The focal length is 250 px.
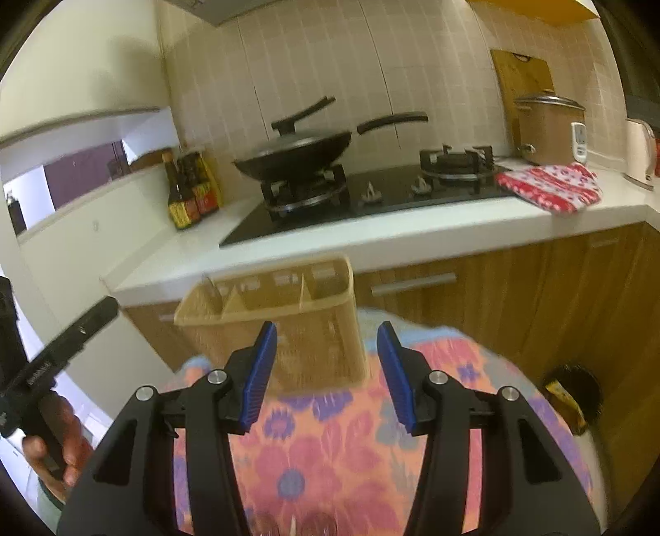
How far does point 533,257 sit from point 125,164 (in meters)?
1.192

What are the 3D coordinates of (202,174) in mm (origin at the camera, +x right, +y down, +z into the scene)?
(-456, -340, 789)

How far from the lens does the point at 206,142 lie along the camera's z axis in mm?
827

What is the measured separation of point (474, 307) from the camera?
426mm

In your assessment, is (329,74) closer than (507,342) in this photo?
No

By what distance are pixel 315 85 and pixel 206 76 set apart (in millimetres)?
440

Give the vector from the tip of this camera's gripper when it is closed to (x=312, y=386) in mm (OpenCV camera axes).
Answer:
(-21, 104, 149)

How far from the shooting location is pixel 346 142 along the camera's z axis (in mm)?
555

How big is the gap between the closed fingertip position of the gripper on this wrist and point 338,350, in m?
0.121

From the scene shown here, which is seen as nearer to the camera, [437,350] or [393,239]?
[437,350]

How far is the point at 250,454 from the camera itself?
223mm

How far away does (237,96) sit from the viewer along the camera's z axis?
0.735 m

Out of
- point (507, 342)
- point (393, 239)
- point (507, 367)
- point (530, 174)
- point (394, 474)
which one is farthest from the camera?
point (507, 342)

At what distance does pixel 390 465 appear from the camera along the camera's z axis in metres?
0.188

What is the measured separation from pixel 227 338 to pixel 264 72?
905mm

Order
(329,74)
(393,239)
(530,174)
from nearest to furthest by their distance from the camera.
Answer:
1. (393,239)
2. (530,174)
3. (329,74)

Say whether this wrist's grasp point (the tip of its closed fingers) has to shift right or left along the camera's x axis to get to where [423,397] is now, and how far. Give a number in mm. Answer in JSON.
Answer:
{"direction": "right", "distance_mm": 28}

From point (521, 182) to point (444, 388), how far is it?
0.497 meters

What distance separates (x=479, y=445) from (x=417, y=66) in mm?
1015

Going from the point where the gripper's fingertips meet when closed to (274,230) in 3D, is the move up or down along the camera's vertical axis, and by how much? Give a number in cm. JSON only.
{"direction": "up", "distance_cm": 11.0}

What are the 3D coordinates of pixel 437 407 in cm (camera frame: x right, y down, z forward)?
(3.2, 4.1, 6.3)

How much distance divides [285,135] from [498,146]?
0.802 meters

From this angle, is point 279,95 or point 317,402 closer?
point 317,402

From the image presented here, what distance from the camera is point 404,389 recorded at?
2.82 inches

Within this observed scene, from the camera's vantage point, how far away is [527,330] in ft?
1.510

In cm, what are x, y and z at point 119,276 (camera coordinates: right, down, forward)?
(-55.2, 2.1, 49.9)

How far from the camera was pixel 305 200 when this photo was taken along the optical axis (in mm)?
574
